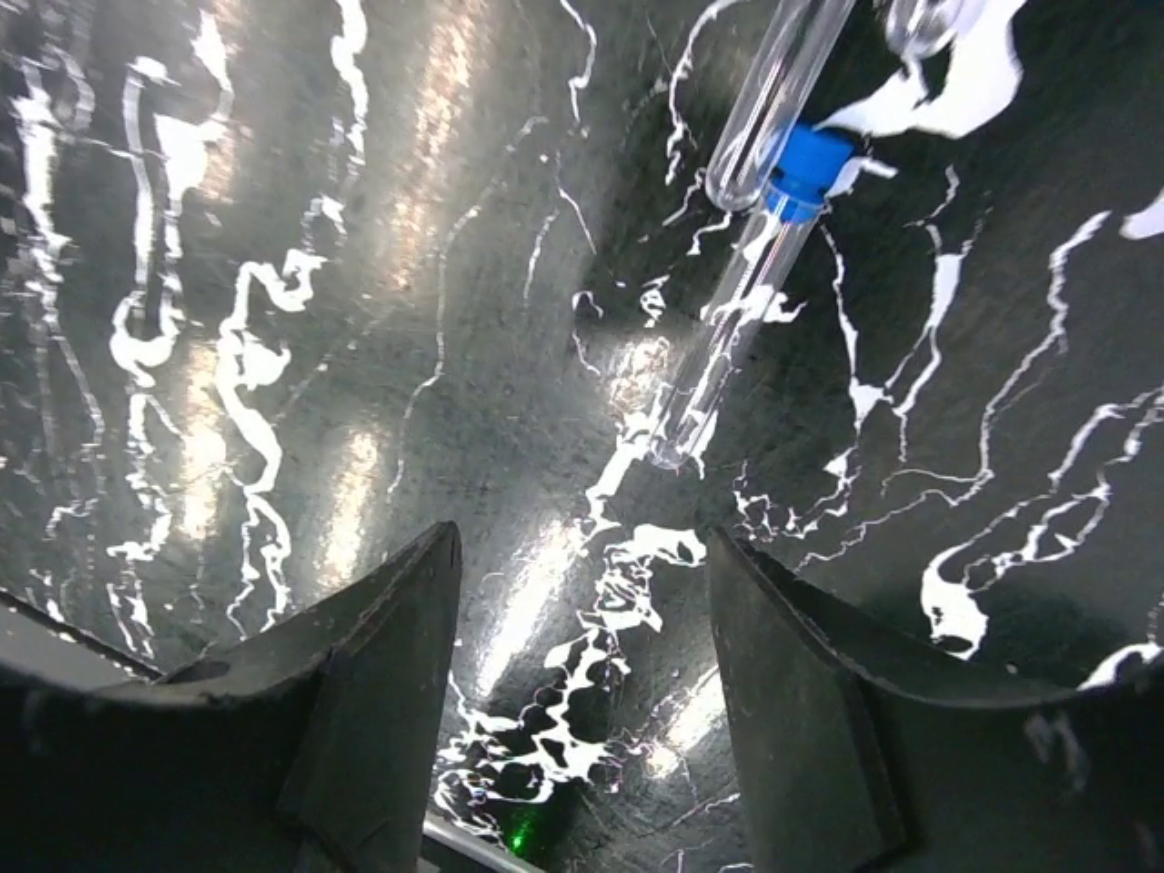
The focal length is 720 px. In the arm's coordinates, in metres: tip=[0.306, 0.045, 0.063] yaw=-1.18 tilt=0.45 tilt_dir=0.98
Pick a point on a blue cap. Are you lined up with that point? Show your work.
Blue cap: pixel (813, 155)
Going straight down, the gripper lands at: (633, 424)
Offset right in the image: about 0.038 m
Offset up in the image: about 0.071 m
Image right, in the arm's axes = (cos(yaw), sin(yaw)) = (cos(-1.18), sin(-1.18)) = (0.381, -0.925)
Image up, in the arm's axes = (-sin(yaw), cos(yaw)) = (0.925, 0.381)
Move = offset right * image right + offset up * image up = 0.038 * (0.381, -0.925) + 0.071 * (0.925, 0.381) = (0.080, -0.008) m
Target = tip + move = (0.306, 0.045) + (0.080, -0.008) = (0.386, 0.037) m
Length of the move = sqrt(0.080^2 + (-0.008)^2) = 0.080 m
Lined up (within 0.02 m)? 0.080 >= 0.02, so no
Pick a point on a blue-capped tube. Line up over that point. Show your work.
Blue-capped tube: pixel (750, 299)
Going straight down, the gripper lands at: (633, 424)
Offset right in the image: about 0.027 m
Offset up in the image: about 0.037 m
Image right, in the arm's axes = (cos(yaw), sin(yaw)) = (cos(-1.18), sin(-1.18)) = (0.381, -0.925)
Image up, in the arm's axes = (-sin(yaw), cos(yaw)) = (0.925, 0.381)
Move = offset right * image right + offset up * image up = 0.027 * (0.381, -0.925) + 0.037 * (0.925, 0.381) = (0.045, -0.011) m
Target = tip + move = (0.306, 0.045) + (0.045, -0.011) = (0.351, 0.034) m
Length of the move = sqrt(0.045^2 + (-0.011)^2) = 0.046 m
Already lined up (within 0.02 m)? 0.046 >= 0.02, so no
